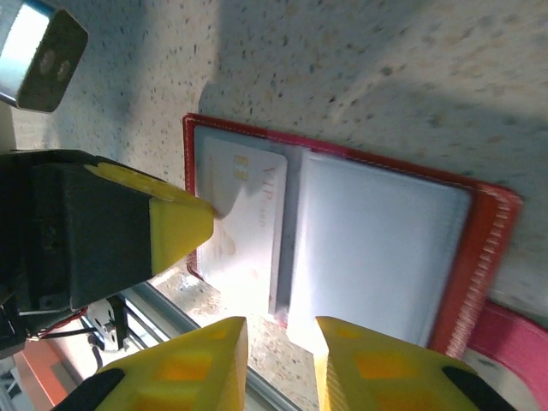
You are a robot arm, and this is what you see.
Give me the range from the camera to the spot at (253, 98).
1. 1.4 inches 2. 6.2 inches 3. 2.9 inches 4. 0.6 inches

2

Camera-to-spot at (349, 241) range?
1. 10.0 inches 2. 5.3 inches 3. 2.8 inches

2

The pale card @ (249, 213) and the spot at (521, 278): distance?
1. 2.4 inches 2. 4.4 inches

2

